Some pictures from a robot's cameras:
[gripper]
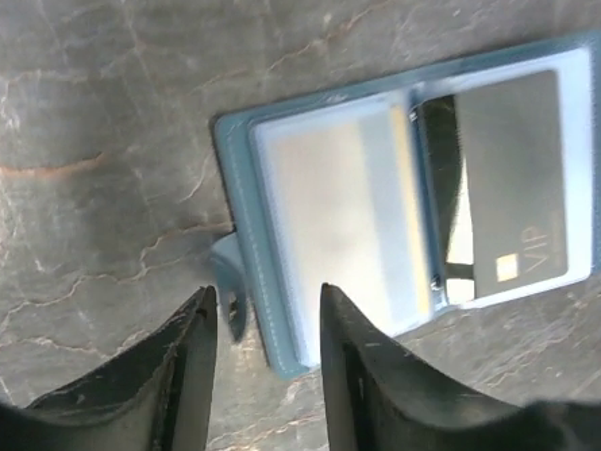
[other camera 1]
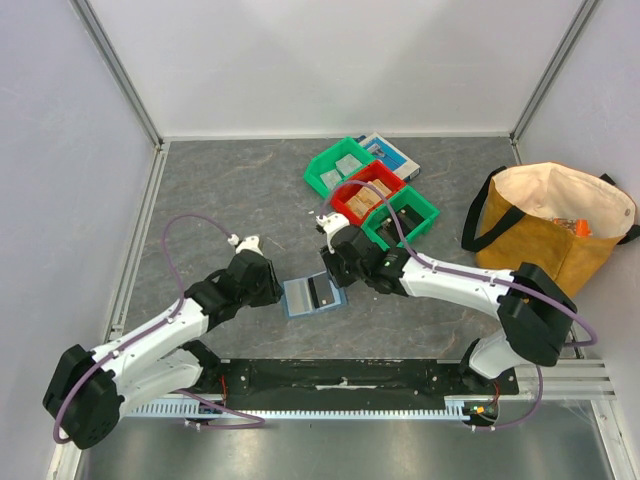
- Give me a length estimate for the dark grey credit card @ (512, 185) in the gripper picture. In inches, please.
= 3.5
